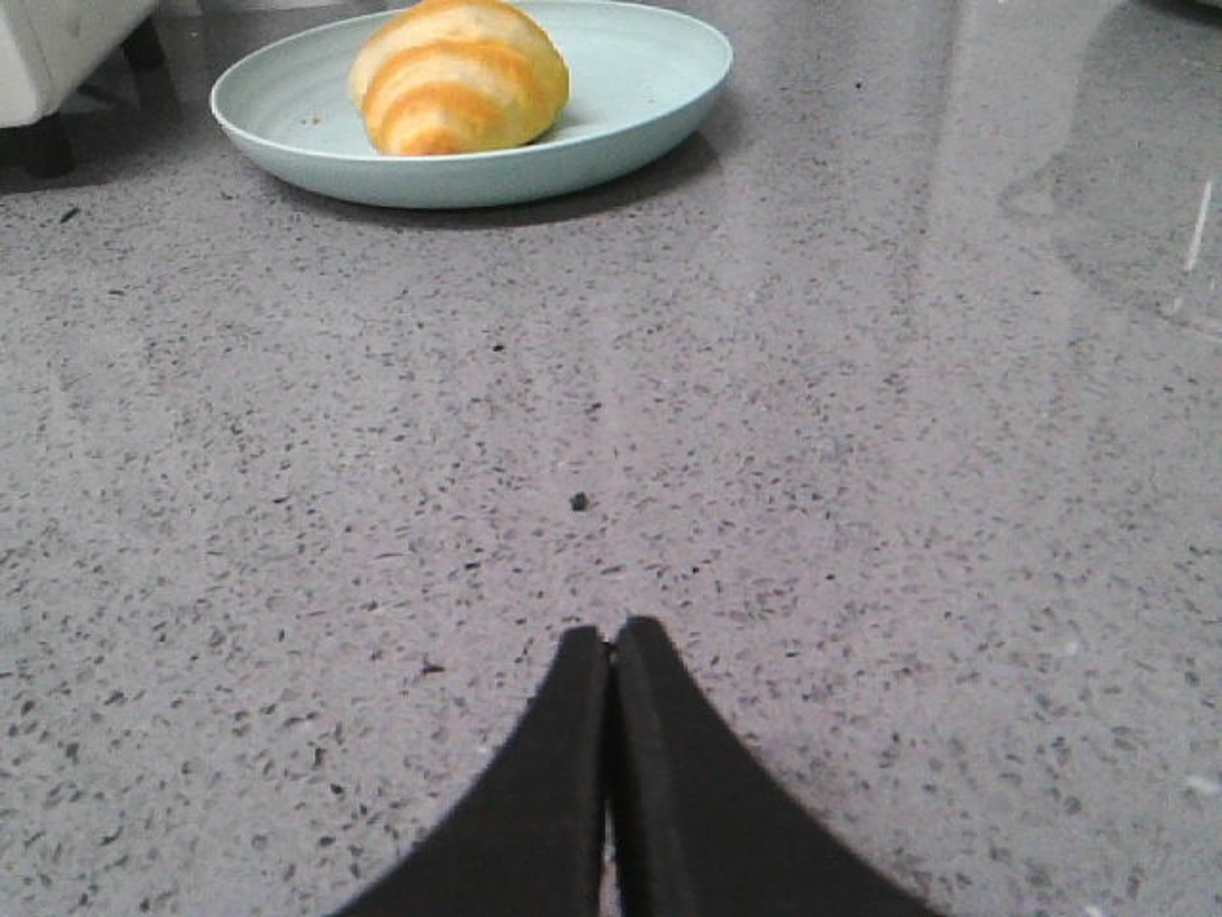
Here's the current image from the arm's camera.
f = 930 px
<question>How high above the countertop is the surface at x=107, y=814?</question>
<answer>Measured up from the countertop, the surface at x=107, y=814 is at 0.000 m.</answer>
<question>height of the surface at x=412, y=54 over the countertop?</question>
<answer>Measured up from the countertop, the surface at x=412, y=54 is at 0.041 m.</answer>
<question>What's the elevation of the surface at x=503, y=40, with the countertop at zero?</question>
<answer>The surface at x=503, y=40 is 0.041 m above the countertop.</answer>
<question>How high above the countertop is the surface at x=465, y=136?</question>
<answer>The surface at x=465, y=136 is 0.021 m above the countertop.</answer>
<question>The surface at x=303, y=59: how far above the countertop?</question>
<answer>Measured up from the countertop, the surface at x=303, y=59 is at 0.019 m.</answer>
